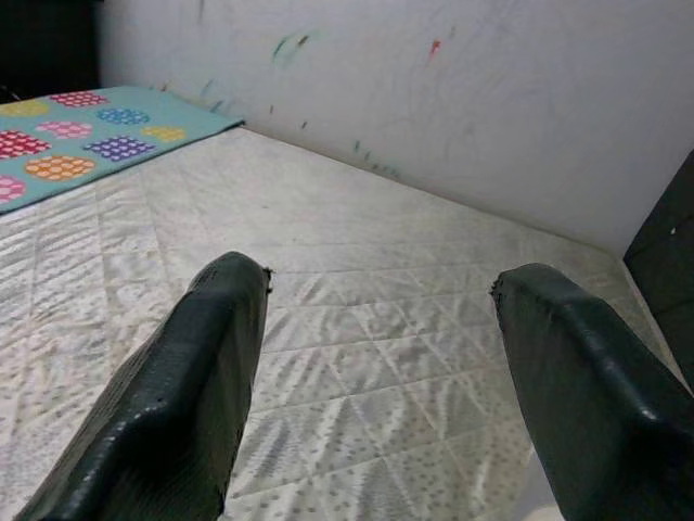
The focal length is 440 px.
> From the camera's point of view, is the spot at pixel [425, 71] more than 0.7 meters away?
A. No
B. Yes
B
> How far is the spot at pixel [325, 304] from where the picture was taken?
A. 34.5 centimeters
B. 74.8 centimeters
B
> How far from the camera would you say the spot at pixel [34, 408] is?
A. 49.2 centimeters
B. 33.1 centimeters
A
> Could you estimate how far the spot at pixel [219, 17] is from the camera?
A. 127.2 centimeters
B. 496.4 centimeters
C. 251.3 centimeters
A
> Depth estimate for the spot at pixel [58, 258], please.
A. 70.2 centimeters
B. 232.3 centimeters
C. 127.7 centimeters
A
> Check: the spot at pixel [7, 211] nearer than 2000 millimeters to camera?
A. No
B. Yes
B
